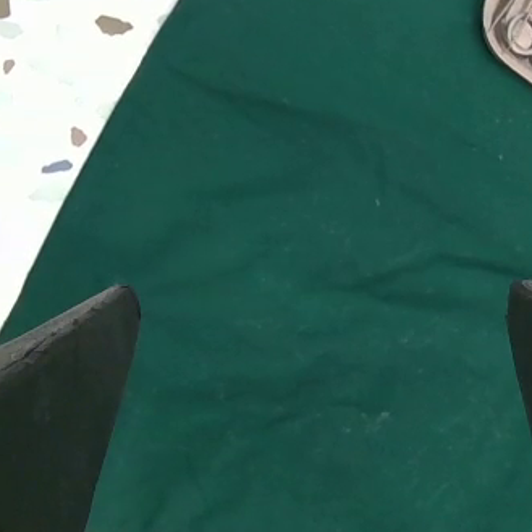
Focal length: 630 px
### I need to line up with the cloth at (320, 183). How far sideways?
left: 1.3 cm

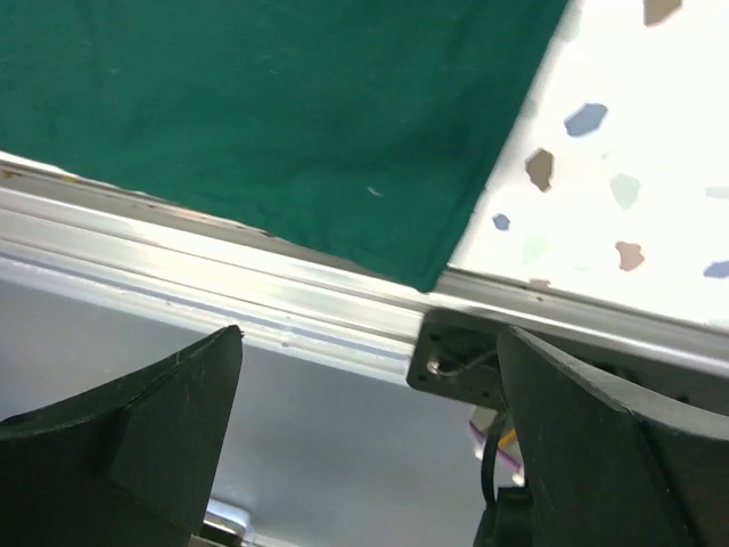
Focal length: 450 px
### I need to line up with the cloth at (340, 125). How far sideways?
left: 1.3 cm

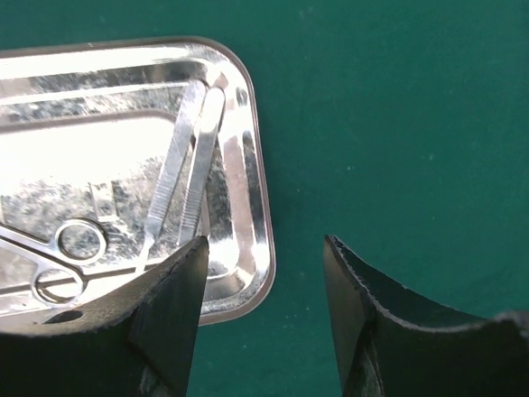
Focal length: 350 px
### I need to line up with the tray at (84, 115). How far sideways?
left: 10.4 cm

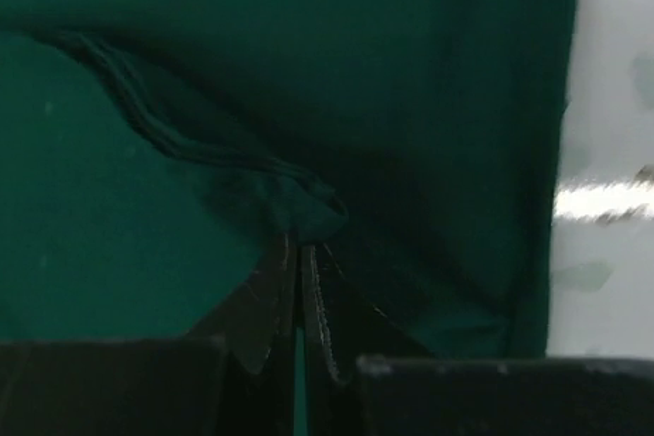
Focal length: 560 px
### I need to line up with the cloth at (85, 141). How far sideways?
left: 7.3 cm

